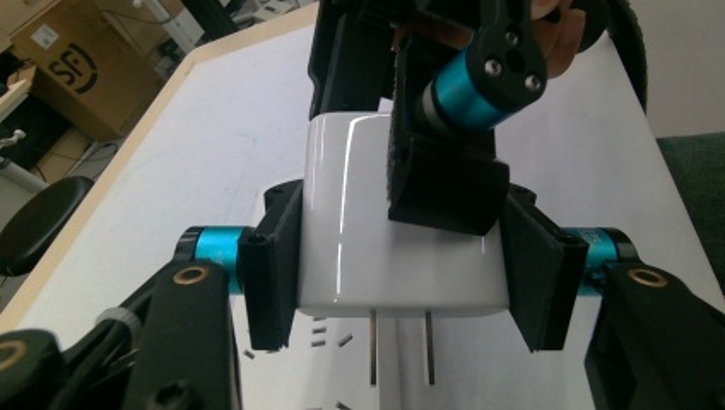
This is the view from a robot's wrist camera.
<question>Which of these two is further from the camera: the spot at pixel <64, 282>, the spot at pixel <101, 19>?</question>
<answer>In this photo, of the spot at pixel <64, 282> and the spot at pixel <101, 19>, the more distant one is the spot at pixel <101, 19>.</answer>
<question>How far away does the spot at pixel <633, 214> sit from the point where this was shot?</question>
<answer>The camera sees the spot at pixel <633, 214> at a depth of 18.7 cm.</answer>
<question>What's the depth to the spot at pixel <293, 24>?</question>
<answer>The range from the camera to the spot at pixel <293, 24> is 50.7 cm.</answer>
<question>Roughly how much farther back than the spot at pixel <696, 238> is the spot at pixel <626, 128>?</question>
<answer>The distance from the camera to the spot at pixel <626, 128> exceeds that to the spot at pixel <696, 238> by 4.6 cm.</answer>
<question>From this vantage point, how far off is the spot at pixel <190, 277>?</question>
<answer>The distance from the camera to the spot at pixel <190, 277> comes out to 6.6 cm.</answer>
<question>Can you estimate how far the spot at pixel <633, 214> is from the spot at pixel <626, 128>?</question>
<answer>The actual distance between the spot at pixel <626, 128> and the spot at pixel <633, 214> is close to 6.1 cm.</answer>
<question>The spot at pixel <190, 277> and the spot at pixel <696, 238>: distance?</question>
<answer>The estimated distance from the spot at pixel <696, 238> to the spot at pixel <190, 277> is 21.3 cm.</answer>
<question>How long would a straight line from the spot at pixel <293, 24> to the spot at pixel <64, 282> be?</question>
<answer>The distance separating the spot at pixel <293, 24> and the spot at pixel <64, 282> is roughly 40.4 cm.</answer>
